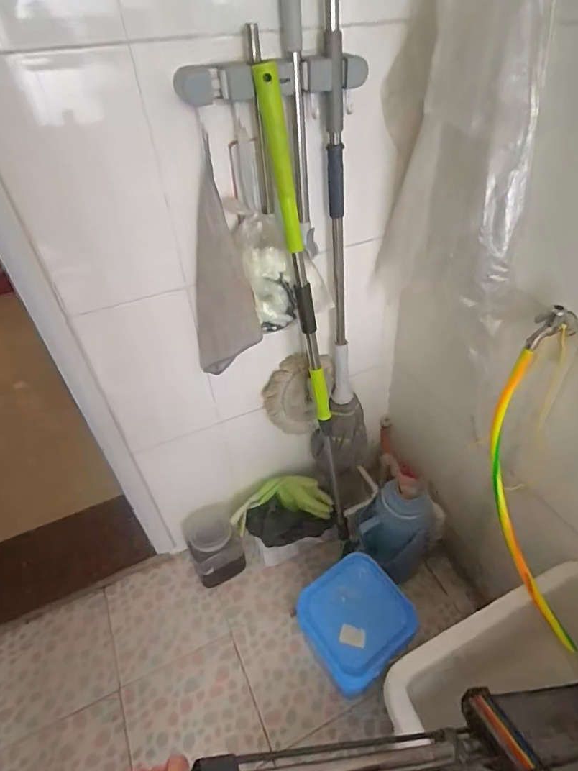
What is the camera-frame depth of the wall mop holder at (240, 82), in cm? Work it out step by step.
Edges: (173, 88), (368, 71)
Physical span across the view ≈ 31.8 cm
Span in pixels = √((368 − 173)² + (88 − 71)²) = 196 px
Focal length ≈ 450 px
Depth = focal length × physical span ÷ span in pixels = 450 × 31.8 ÷ 196 = 73.0 cm
